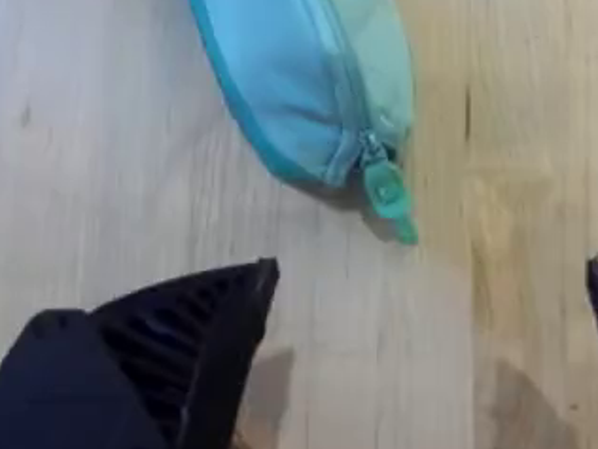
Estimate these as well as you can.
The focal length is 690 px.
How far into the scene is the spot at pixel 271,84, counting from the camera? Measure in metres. 0.299 metres.
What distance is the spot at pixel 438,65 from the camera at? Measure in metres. 0.361 metres.
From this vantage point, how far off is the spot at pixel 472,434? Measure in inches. 12.4 inches.
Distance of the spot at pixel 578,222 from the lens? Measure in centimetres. 34.1 centimetres.
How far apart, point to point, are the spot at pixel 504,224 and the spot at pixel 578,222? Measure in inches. 1.6 inches.
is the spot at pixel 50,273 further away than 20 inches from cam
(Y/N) N.
